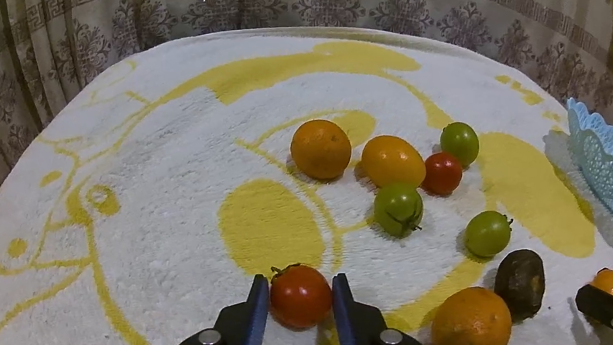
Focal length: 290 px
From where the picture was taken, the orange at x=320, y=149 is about 0.170 meters away.
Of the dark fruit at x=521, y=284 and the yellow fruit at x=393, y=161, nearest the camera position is the dark fruit.
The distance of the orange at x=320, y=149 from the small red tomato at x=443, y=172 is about 0.084 meters.
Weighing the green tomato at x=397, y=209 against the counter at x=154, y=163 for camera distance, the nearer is the green tomato.
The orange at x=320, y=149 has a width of 0.039 meters.
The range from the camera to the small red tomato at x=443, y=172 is 0.173 meters.
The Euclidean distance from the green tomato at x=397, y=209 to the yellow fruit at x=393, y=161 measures 0.035 meters.
